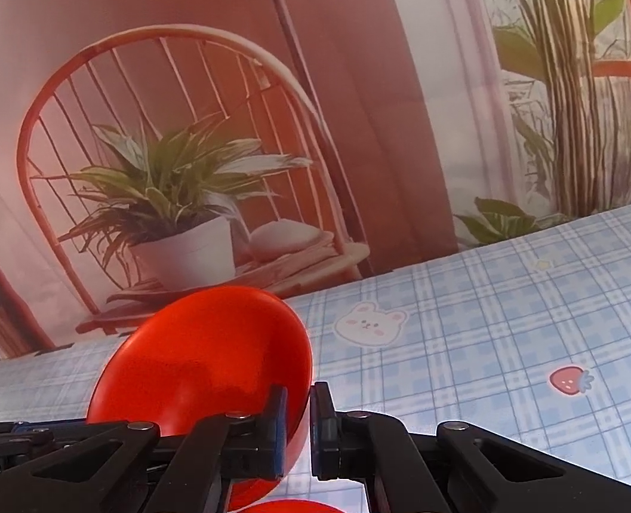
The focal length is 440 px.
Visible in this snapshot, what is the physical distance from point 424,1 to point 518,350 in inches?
13.36

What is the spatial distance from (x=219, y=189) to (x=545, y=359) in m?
0.389

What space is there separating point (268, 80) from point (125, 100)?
0.163 m

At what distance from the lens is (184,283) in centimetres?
58.2

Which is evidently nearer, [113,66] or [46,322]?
[113,66]

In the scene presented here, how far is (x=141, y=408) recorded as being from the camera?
18.8cm

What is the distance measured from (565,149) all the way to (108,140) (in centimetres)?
54.1

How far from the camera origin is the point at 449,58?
0.423 m

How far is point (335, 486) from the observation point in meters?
0.260

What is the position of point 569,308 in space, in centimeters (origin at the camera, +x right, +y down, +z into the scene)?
(19.9, 3.7, 30.8)

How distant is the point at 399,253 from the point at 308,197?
5.46 inches

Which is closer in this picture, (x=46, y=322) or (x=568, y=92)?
(x=568, y=92)

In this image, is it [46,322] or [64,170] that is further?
[46,322]

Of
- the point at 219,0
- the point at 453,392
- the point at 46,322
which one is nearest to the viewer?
the point at 453,392

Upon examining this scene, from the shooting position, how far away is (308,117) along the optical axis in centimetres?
46.6

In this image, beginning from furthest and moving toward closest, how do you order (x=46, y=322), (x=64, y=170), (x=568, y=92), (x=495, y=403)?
(x=46, y=322) > (x=64, y=170) > (x=568, y=92) > (x=495, y=403)

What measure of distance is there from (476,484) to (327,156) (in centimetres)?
45.6

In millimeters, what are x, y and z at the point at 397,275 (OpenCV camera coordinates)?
(80, 18, 430)

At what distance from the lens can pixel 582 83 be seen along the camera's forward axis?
416 mm

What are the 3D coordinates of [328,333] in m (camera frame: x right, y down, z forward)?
(0.012, 0.068, 0.392)

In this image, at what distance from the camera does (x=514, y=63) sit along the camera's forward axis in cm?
41.8

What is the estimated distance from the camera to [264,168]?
499 mm

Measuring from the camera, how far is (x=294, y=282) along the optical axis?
580 millimetres
